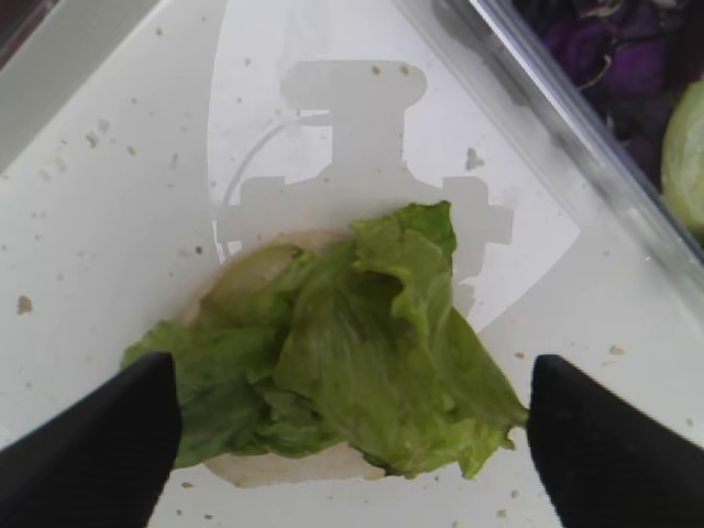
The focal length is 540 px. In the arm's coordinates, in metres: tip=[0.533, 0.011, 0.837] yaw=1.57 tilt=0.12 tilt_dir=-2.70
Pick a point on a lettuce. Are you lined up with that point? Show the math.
Lettuce: at (352, 342)
Going straight down, the gripper lands at: (357, 357)
Offset right in the image ≈ -0.002 m
Offset up in the image ≈ 0.003 m
Image right, in the arm's axes = (cos(yaw), sin(yaw)) = (cos(1.57), sin(1.57)) = (0.001, 1.000)
Image up, in the arm's axes = (-sin(yaw), cos(yaw)) = (-1.000, 0.001)
Move = offset right · image right + offset up · image up = -0.002 · (0.001, 1.000) + 0.003 · (-1.000, 0.001) = (-0.003, -0.002) m
Goal = tip + move = (0.533, 0.011) + (-0.003, -0.002) = (0.530, 0.009) m
Length of the move = √((-0.003)² + (-0.002)²) = 0.004 m
Lined up (within 0.02 m)? 0.004 < 0.02, so yes
